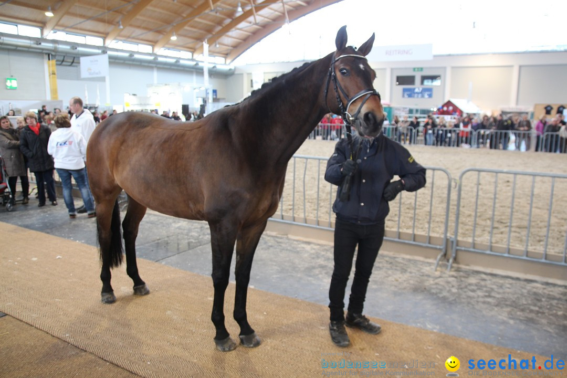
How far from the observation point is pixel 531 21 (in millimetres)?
22797

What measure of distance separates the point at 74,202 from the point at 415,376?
7.49 m

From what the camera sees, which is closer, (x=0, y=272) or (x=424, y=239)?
(x=0, y=272)

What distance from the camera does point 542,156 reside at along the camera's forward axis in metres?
13.1

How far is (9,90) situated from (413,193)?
2324 centimetres

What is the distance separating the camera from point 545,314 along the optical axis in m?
3.42

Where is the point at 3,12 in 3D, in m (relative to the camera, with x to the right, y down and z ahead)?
(-14.43, -9.08, 19.66)

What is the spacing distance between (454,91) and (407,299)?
92.1ft

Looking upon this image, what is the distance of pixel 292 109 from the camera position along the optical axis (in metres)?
2.42

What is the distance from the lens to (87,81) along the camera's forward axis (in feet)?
83.1

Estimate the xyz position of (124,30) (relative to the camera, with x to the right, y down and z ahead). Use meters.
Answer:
(-10.74, -10.70, 25.70)

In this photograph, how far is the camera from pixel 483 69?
26.9m

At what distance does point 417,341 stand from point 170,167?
2.24 m

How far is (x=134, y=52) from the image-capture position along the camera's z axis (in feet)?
85.4

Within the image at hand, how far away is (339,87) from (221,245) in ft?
4.16

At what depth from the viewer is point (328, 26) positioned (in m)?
25.4

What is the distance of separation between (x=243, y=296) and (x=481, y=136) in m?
16.2

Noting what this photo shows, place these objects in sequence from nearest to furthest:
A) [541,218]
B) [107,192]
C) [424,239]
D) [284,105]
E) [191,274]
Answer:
1. [284,105]
2. [107,192]
3. [191,274]
4. [424,239]
5. [541,218]

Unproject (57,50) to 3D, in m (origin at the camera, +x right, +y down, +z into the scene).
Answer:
(-12.69, -7.80, 21.42)

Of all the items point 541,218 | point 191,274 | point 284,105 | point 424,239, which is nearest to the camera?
point 284,105

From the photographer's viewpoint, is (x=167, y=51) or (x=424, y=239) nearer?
(x=424, y=239)

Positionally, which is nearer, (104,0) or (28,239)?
(28,239)

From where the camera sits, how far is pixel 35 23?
70.8ft
